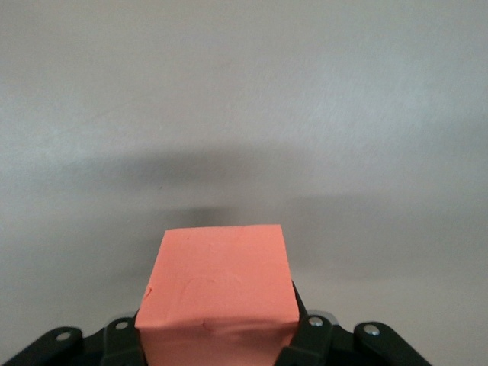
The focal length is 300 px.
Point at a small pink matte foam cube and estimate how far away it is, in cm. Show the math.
Position in the image: (219, 306)
Edges: (144, 295), (293, 295)
Span in the image = 293 − 144 = 149 px
Physical span ≈ 6.1 cm
Distance = focal length × physical span ÷ span in the image = 300 × 6.1 ÷ 149 = 12.3 cm
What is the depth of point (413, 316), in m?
0.26
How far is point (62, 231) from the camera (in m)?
0.27
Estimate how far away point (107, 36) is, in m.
0.24
